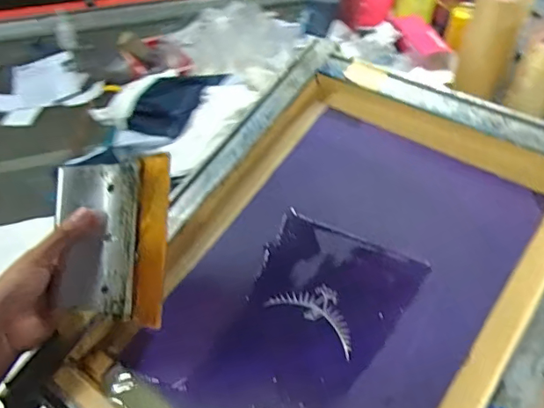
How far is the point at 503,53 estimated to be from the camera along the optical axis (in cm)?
138.3

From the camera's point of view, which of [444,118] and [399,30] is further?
[399,30]

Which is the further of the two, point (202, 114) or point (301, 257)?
point (202, 114)

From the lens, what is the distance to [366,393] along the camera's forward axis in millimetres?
437

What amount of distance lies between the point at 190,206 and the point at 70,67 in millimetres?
1277

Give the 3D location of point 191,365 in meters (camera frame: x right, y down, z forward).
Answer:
(-0.077, 0.153, 0.480)

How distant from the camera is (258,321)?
491mm

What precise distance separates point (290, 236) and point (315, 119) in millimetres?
168

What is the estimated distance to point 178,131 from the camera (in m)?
1.131

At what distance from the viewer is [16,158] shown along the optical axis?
1204 millimetres

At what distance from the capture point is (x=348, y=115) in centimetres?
62.4

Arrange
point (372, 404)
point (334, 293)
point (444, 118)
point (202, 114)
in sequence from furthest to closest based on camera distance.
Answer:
point (202, 114)
point (444, 118)
point (334, 293)
point (372, 404)

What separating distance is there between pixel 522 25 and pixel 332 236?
1097 mm

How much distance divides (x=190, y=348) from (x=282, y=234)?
0.485ft

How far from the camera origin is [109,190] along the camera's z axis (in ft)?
1.606

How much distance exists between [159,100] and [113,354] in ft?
2.440

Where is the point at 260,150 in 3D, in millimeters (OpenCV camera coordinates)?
(-13, -63, 598)

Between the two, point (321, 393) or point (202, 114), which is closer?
point (321, 393)

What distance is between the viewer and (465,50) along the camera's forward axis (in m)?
1.373

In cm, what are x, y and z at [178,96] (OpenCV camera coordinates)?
(-20.7, -24.0, 112.8)

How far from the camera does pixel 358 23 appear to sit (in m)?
1.713

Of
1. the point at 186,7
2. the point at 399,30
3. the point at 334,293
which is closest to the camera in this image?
the point at 334,293

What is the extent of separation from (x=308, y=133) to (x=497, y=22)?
944 mm
